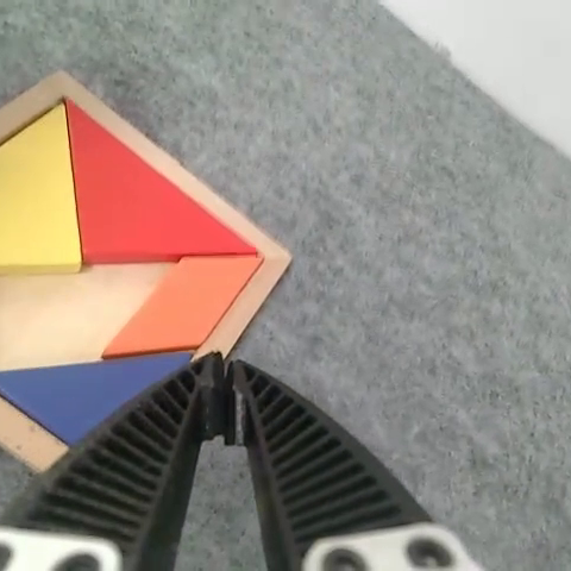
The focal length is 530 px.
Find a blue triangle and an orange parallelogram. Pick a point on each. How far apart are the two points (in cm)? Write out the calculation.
Blue triangle: at (79, 390), depth ≈ 17.0 cm
Orange parallelogram: at (188, 305), depth ≈ 19.8 cm
Difference in the image plane ≈ 4.0 cm
Depth difference = 19.8 − 17.0 = 2.8 cm
Distance = √(difference in the image plane² + depth difference²) = √(4.0² + 2.8²) = 4.9 cm
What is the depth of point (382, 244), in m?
0.26
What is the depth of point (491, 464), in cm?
23.4
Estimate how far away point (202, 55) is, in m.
0.27
